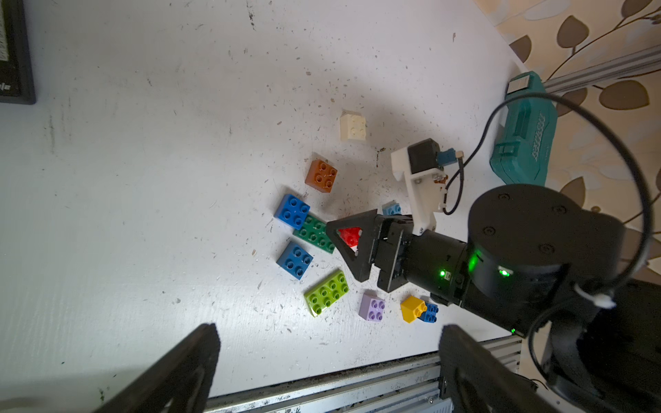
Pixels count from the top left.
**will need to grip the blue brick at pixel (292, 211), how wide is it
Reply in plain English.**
The real-world width of the blue brick at pixel (292, 211) is close to 3.6 cm.

